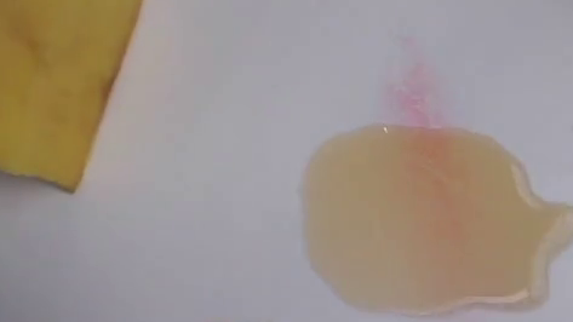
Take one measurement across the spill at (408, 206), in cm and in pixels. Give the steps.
True size ~ 10.6 cm
Endpoints: (334, 138), (518, 307)
Size in the image = sqrt((518 - 334)**2 + (307 - 138)**2) = 250 px
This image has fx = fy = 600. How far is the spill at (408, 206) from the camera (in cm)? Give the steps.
Depth = focal length * true size / size in the image = 600 * 10.6 / 250 = 25.4 cm
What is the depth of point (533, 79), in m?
0.254
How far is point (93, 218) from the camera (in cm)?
28.6
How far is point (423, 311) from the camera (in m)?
0.260
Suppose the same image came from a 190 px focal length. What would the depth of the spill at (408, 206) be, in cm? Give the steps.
Depth = focal length * true size / size in the image = 190 * 10.6 / 250 = 8.1 cm
